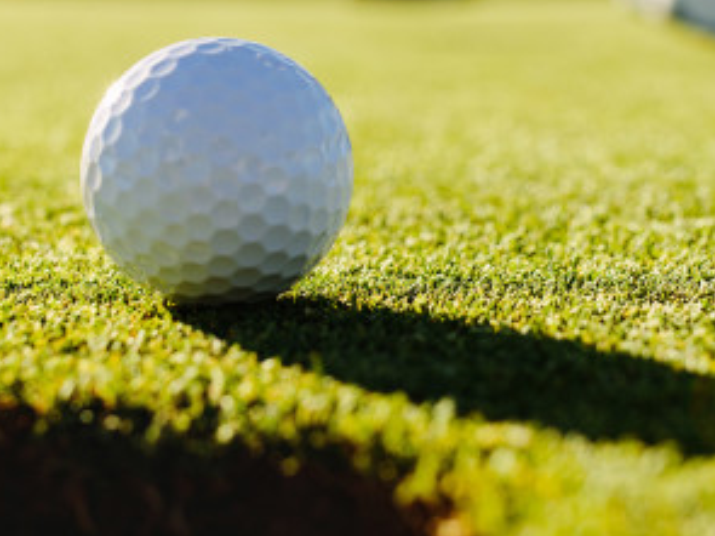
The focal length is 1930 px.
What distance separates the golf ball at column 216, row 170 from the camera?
27.7 cm.
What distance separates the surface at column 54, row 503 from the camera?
24.1 cm.
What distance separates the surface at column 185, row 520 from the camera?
23.8 cm.
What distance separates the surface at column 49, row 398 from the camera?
24.0 cm.
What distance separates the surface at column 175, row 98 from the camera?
28.5 cm.
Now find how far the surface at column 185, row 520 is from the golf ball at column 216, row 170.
5.8 cm.
